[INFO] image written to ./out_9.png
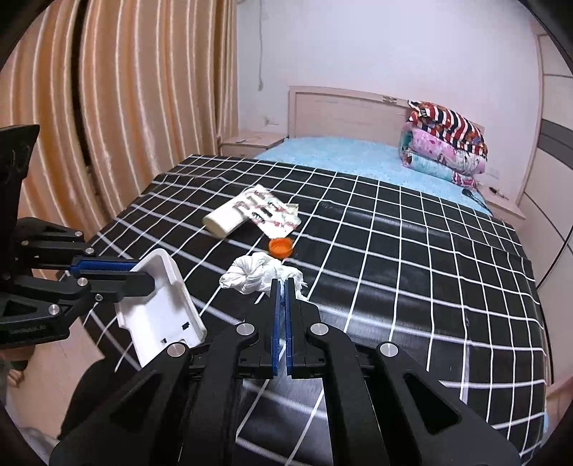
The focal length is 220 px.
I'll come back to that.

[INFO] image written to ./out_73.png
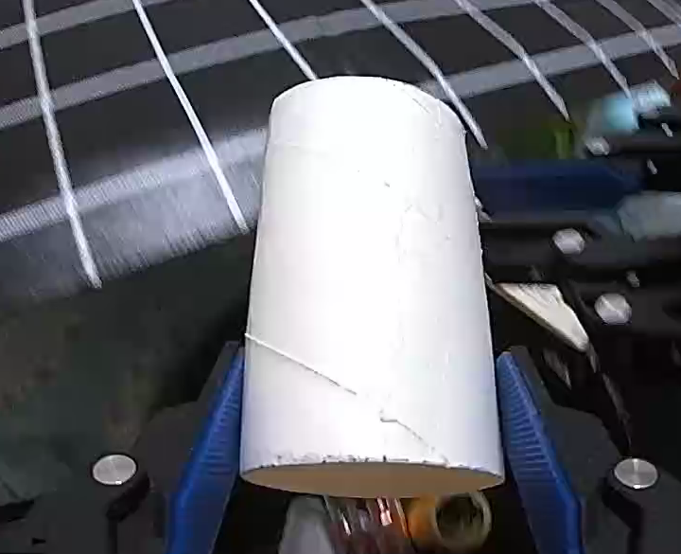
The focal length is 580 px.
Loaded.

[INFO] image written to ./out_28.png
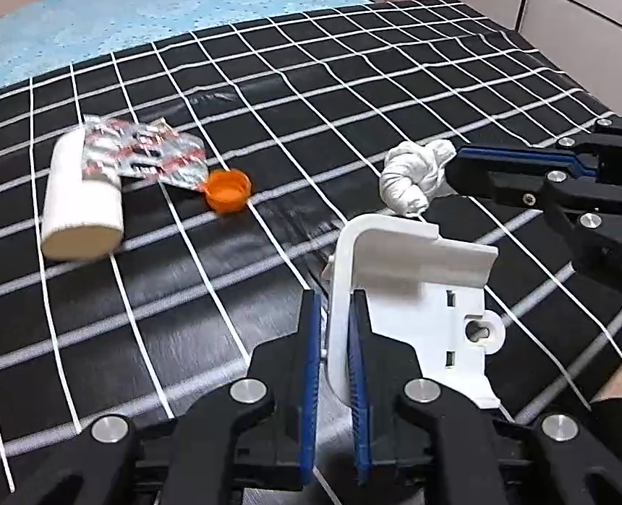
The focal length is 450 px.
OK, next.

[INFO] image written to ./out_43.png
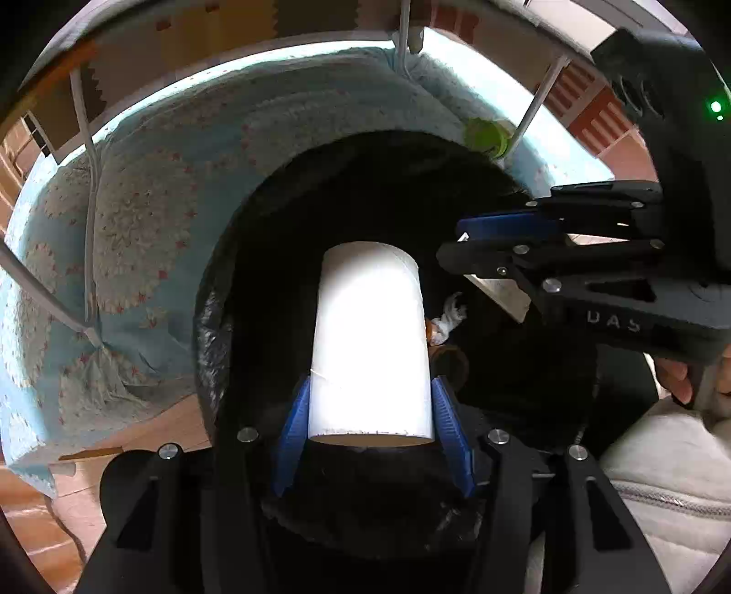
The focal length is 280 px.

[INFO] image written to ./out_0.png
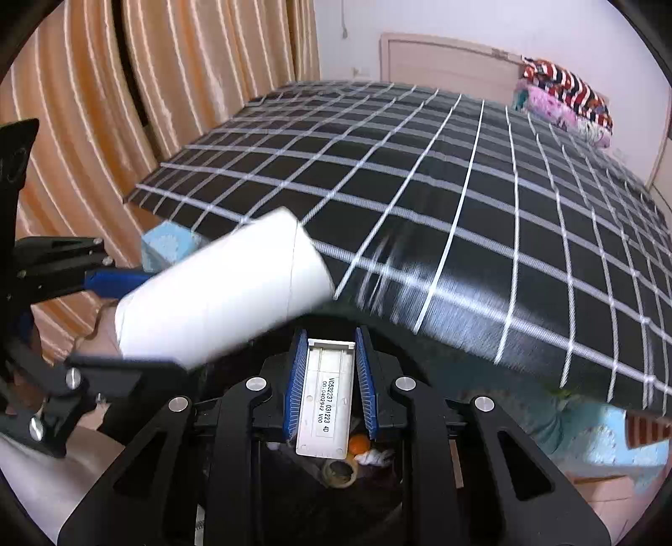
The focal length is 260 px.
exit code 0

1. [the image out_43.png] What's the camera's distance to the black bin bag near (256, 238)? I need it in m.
Looks like 0.118 meters.
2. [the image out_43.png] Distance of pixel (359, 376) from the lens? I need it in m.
The depth is 0.105 meters.
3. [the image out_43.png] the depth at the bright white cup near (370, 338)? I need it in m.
It's 0.114 meters away.
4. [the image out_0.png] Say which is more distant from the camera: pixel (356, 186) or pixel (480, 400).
Looks like pixel (356, 186).
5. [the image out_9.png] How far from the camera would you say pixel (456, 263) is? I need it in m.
I'd estimate 0.252 meters.
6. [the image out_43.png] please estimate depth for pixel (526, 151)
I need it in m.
Roughly 0.435 meters.
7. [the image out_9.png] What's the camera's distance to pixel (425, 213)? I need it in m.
Its depth is about 0.347 meters.
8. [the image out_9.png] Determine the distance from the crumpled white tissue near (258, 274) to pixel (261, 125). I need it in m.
2.265 meters or so.
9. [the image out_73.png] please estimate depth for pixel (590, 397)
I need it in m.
It's 0.290 meters away.
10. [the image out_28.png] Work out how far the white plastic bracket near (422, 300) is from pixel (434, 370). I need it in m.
Looks like 0.023 meters.
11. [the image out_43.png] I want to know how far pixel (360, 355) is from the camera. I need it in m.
Its depth is about 0.110 meters.
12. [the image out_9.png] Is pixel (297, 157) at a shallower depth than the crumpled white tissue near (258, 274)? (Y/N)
N.
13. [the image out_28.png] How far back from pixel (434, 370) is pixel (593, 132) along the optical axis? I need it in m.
The gap is 0.026 meters.
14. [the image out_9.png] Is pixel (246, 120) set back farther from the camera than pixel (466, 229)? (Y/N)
Y.
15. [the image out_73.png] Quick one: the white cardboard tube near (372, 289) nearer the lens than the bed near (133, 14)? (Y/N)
Y.
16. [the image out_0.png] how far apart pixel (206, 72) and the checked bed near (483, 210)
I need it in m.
That's roughly 1.575 meters.
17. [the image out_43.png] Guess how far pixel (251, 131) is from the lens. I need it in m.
Roughly 0.301 meters.
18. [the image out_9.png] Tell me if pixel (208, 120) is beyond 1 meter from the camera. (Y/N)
Y.
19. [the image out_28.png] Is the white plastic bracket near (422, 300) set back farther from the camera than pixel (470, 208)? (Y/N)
N.
